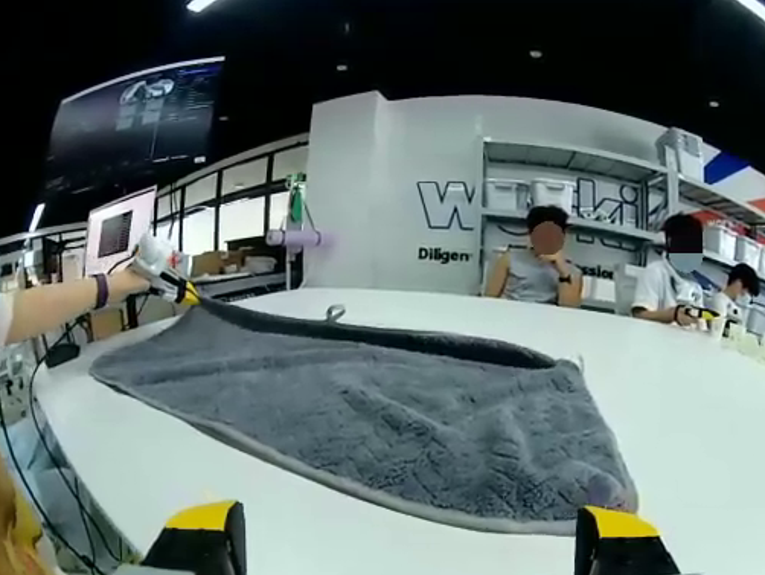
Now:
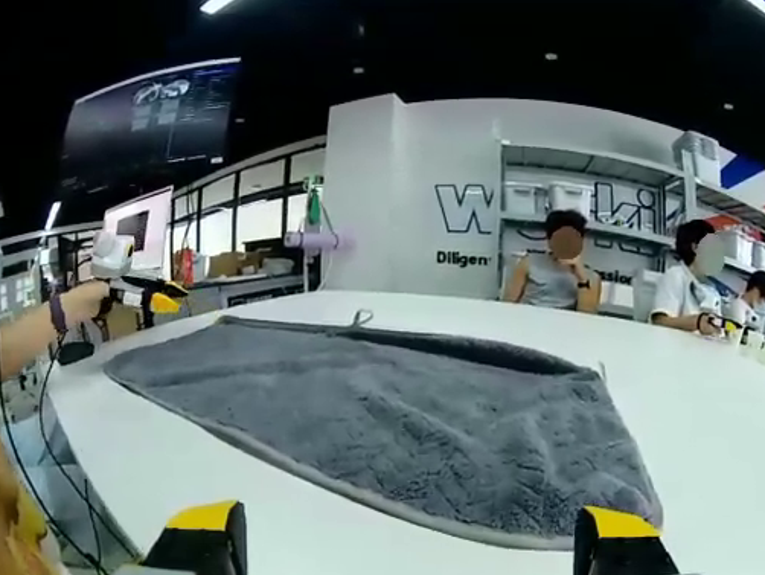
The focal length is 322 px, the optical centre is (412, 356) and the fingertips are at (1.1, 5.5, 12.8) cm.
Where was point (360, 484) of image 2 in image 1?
[340, 473]
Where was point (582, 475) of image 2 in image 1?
[557, 462]
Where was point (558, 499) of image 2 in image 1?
[531, 484]
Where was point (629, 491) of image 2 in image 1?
[604, 477]
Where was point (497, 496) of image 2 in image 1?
[472, 482]
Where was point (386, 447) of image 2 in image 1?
[366, 438]
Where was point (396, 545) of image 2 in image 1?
[383, 536]
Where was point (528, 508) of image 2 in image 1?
[501, 493]
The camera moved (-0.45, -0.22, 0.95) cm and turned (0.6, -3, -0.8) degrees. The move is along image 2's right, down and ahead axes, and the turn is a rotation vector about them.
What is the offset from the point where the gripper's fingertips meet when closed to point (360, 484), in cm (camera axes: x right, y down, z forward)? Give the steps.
Same point in image 1: (340, 473)
Lens distortion: small
Corrected for the turn = (340, 473) rotated by (-0.6, 3, 0.8) degrees = (356, 475)
Shift in y = 475 - 484 = -9 px, too small to triangulate
Estimated depth: about 18.9 cm
Right of the camera: about -3.3 cm
Down from the camera: about 8.0 cm
From the fingertips = (right, down, depth) - fingertips = (-3.3, 8.0, 18.9) - (1.1, 5.5, 12.8) = (-4.4, 2.5, 6.1) cm
Between the fingers? no
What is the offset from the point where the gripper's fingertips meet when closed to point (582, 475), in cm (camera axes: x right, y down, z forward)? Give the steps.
Same point in image 1: (557, 462)
Lens distortion: too large to triangulate
Estimated depth: about 18.7 cm
Right of the camera: about 11.6 cm
Down from the camera: about 8.1 cm
From the fingertips = (right, down, depth) - fingertips = (11.6, 8.1, 18.7) - (1.1, 5.5, 12.8) = (10.5, 2.6, 5.9) cm
Between the fingers? no
